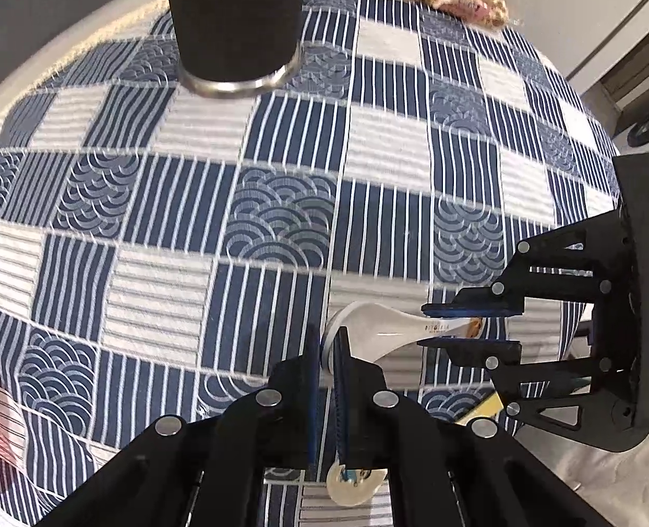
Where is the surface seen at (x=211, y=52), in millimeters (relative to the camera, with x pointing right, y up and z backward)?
(-84, 156, -191)

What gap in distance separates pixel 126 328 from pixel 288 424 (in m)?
0.16

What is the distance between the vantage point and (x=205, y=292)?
7.86 inches

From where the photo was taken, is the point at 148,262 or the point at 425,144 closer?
the point at 148,262

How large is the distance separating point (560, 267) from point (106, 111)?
0.36 m

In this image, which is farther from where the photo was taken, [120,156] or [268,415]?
[120,156]

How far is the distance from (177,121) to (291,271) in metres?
0.15

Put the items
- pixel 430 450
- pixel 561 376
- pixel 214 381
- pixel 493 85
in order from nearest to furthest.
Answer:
pixel 430 450, pixel 561 376, pixel 214 381, pixel 493 85

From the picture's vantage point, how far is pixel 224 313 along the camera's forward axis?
0.20m

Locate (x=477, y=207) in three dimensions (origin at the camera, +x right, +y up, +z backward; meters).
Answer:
(0.130, 0.047, -0.250)

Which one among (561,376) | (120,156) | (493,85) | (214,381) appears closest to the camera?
(561,376)

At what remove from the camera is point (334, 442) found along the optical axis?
191 mm

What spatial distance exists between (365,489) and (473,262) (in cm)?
19.0

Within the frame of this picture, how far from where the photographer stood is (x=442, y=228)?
23.9cm

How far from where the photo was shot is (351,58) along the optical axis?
0.874 ft

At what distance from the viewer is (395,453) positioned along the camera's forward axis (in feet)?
0.21

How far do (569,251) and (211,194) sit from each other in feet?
0.75

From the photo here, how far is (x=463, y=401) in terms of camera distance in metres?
0.21

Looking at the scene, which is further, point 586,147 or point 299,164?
point 586,147

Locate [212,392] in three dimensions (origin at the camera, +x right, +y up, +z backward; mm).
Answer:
(-72, -83, -186)

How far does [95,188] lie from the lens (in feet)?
0.66

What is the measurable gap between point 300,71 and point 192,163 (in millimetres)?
131

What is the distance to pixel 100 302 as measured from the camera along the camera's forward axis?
0.603 feet
